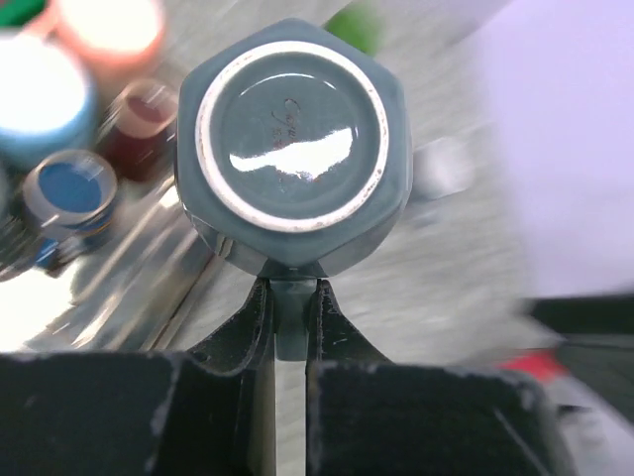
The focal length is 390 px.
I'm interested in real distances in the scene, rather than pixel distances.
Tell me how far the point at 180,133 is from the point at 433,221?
1.726 ft

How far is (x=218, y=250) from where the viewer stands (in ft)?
0.348

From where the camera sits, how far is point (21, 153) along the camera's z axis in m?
0.268

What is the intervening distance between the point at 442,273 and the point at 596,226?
0.272 m

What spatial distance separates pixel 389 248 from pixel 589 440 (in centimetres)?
49.5

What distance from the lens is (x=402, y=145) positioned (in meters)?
0.097

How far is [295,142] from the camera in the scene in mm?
96

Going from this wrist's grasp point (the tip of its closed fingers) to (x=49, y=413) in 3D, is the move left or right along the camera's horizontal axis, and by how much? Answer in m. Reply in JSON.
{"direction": "left", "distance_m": 0.016}

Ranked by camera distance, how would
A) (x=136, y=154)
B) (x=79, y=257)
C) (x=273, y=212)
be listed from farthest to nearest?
(x=79, y=257), (x=136, y=154), (x=273, y=212)

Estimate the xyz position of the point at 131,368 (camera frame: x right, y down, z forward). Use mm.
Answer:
(-16, 11, 34)

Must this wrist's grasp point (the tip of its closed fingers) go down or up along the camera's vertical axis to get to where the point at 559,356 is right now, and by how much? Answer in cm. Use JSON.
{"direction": "down", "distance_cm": 4.6}

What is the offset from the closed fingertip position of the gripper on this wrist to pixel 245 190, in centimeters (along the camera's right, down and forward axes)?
(-1.1, -3.0, -5.6)

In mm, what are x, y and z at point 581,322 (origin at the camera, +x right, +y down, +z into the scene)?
(193, 60, 279)

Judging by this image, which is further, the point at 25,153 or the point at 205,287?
the point at 205,287

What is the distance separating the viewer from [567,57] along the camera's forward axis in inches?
24.40

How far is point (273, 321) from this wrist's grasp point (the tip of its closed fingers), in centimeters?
5.1

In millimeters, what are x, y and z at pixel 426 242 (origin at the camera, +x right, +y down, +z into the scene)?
(160, 3, 559)

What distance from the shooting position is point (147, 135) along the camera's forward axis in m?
0.303

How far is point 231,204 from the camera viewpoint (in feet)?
0.297

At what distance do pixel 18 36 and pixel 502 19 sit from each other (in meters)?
0.746

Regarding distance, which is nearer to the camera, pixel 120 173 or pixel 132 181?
pixel 120 173

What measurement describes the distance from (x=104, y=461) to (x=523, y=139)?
2.592ft

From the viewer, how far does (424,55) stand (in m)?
0.673

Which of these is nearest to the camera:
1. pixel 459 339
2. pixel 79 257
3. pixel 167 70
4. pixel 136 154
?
pixel 136 154

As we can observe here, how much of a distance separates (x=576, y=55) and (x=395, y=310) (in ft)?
1.662

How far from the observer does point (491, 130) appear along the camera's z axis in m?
0.733

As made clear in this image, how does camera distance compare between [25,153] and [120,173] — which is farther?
[120,173]
